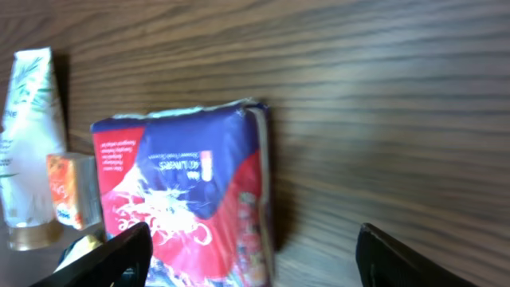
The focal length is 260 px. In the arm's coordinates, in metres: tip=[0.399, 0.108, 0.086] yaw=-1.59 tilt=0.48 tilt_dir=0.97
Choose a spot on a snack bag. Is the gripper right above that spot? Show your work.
Snack bag: pixel (183, 170)
Where the gripper would land: (306, 172)
Gap right in the picture ~ -0.061 m
Gap up in the picture ~ 0.009 m
Picture right, in the arm's axes = (cos(yaw), sin(yaw)) = (cos(-1.59), sin(-1.59)) = (-0.019, -1.000)
Picture up, in the arm's axes = (-sin(yaw), cos(yaw)) = (1.000, -0.019)
Move = gap right * picture right + gap up * picture up = -0.061 * (-0.019, -1.000) + 0.009 * (1.000, -0.019) = (0.010, 0.061) m
Goal = tip + move = (0.399, 0.108) + (0.010, 0.061) = (0.409, 0.169) m
Distance to move = sqrt(0.010**2 + 0.061**2) = 0.062 m
Lined up (within 0.02 m)? 0.062 >= 0.02, so no
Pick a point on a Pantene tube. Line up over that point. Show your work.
Pantene tube: pixel (33, 120)
Where the gripper would land: (306, 172)
Gap right in the picture ~ -0.270 m
Gap up in the picture ~ 0.028 m
Picture right, in the arm's axes = (cos(yaw), sin(yaw)) = (cos(-1.59), sin(-1.59)) = (-0.019, -1.000)
Picture up, in the arm's axes = (-sin(yaw), cos(yaw)) = (1.000, -0.019)
Move = gap right * picture right + gap up * picture up = -0.270 * (-0.019, -1.000) + 0.028 * (1.000, -0.019) = (0.033, 0.269) m
Goal = tip + move = (0.399, 0.108) + (0.033, 0.269) = (0.432, 0.377) m
Distance to move = sqrt(0.033**2 + 0.269**2) = 0.271 m
Lined up before moving (within 0.02 m)? 0.271 >= 0.02, so no
